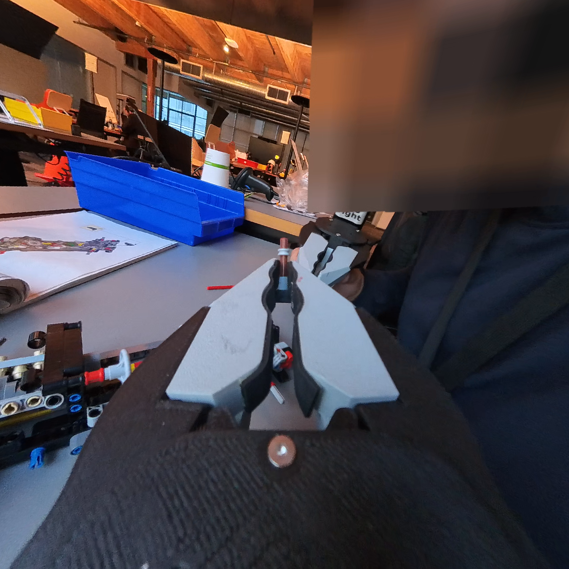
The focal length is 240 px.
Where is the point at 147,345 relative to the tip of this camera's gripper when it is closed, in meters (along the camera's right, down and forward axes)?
(-0.118, 0.068, 0.054)

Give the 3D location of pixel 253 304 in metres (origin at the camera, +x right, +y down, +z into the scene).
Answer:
(-0.013, 0.008, 0.097)

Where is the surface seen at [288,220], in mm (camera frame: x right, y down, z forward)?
(11, -171, 636)

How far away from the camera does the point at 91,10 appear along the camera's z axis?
16.277ft

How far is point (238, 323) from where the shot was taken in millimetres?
87

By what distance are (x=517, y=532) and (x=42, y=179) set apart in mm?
4156

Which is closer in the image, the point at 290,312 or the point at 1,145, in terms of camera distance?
the point at 290,312

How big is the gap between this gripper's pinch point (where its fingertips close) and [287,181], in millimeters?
904

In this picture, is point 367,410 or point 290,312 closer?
point 367,410

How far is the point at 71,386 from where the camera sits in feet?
0.404

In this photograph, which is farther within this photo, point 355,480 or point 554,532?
point 554,532

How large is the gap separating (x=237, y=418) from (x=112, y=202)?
551mm

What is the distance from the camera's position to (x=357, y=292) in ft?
1.142

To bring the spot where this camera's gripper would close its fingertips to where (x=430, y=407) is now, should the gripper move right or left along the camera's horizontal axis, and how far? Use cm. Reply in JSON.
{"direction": "right", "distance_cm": 3.8}

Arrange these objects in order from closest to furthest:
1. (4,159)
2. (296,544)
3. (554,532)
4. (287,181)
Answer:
(296,544), (554,532), (287,181), (4,159)

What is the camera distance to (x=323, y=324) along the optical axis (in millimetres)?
87

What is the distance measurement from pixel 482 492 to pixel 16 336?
0.957ft

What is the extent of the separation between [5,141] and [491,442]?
7.119ft

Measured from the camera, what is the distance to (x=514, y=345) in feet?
0.535

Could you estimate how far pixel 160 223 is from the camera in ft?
1.520

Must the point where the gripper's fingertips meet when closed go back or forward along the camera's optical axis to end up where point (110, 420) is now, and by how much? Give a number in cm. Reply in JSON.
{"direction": "back", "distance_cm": 9.4}

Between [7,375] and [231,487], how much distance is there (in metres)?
0.174

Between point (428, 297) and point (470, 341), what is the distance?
0.281 ft

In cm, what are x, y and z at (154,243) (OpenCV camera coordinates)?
(-22.9, -7.3, 41.9)

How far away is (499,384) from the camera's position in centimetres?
16.7

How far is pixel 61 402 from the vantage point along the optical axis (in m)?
0.126

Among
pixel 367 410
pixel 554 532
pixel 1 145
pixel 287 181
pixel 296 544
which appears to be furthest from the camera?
pixel 1 145
